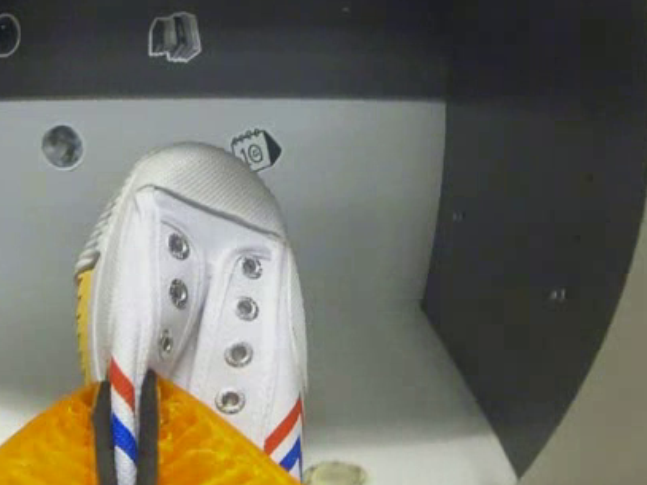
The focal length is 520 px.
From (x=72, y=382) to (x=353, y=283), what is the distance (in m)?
0.257

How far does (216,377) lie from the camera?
15.5cm

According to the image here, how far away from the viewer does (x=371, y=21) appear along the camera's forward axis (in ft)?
1.256

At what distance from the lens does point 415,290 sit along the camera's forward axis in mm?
471

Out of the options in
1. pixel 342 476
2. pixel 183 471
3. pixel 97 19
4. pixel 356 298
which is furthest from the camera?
pixel 356 298

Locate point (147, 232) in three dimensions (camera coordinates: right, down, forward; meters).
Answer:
(-0.052, -0.003, 0.144)

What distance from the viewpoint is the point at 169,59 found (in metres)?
0.369

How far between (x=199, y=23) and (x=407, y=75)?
180 millimetres

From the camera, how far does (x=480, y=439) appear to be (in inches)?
11.12

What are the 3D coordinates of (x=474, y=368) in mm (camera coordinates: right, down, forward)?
(110, 97, 333)

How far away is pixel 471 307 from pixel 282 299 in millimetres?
225

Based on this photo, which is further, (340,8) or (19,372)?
(340,8)

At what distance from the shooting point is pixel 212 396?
0.153 m

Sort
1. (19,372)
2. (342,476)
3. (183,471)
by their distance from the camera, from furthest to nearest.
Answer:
(19,372), (342,476), (183,471)

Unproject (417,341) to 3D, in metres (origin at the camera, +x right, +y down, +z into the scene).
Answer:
(0.081, 0.090, 0.408)

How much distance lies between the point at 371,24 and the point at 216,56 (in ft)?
0.437

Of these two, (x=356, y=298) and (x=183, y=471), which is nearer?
(x=183, y=471)

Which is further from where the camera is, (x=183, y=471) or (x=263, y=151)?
(x=263, y=151)

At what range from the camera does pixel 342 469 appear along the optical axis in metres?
0.251

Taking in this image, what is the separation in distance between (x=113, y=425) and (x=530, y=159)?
0.256 m

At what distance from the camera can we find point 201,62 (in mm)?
374

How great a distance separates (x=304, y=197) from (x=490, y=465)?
0.278 m

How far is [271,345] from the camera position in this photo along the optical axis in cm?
16.4
